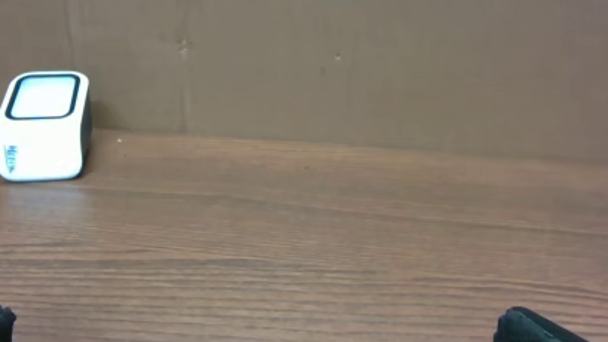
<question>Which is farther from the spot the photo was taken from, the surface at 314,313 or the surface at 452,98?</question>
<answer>That would be the surface at 452,98.</answer>
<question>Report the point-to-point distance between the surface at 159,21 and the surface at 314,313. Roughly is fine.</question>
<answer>It's about 16 inches.</answer>
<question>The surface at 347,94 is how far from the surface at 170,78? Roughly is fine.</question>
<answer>About 9 inches, straight-line.</answer>
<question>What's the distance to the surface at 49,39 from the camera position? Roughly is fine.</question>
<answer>About 23 inches.</answer>
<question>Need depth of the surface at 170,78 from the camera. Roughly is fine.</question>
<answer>It's 24 inches away.</answer>
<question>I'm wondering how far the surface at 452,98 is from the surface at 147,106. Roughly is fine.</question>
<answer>Somewhere around 15 inches.</answer>
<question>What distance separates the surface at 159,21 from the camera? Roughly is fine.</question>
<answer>It's roughly 23 inches from the lens.</answer>
